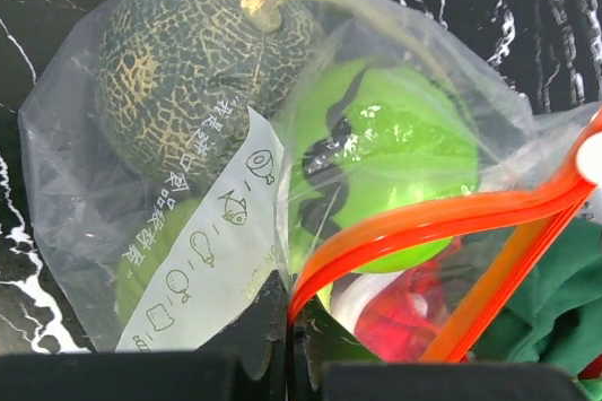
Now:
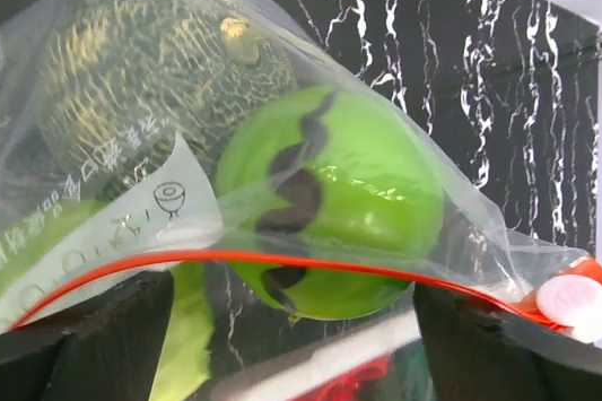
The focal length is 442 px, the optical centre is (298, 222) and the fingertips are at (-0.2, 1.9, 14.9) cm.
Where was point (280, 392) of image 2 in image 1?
[371, 286]
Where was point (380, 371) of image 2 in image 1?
[455, 249]
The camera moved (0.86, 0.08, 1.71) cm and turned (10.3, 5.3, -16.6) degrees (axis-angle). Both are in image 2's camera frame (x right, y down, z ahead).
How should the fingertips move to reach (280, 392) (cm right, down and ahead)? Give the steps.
Same point in image 1: (371, 286)
Lens distortion: small
Without the rotation = (371, 286) rotated by (-10.3, -5.3, 16.6) degrees = (299, 381)
Shift in x = 299 - 280 = 19 px
Pixels from centre = 299 - 298 = 1 px
Depth = (focal length * move right - pixels from centre * move ahead) / shift = (442 * 0.86 - 1 * 1.71) / 19 = (380.12 - 1.71) / 19 = 378.41 / 19 = 19.9 cm
Right of the camera = (x - centre x) * depth / focal length = (280 - 298) * 19.9 / 442 = -0.8 cm
Down from the camera = (y - centre y) * depth / focal length = (392 - 222) * 19.9 / 442 = 7.7 cm
From the fingertips = (right, down, depth) - fingertips = (-0.8, 7.7, 19.9) - (-0.2, 1.9, 14.9) = (-0.6, 5.8, 5.0) cm
Would the fingertips close on that exact spot? no
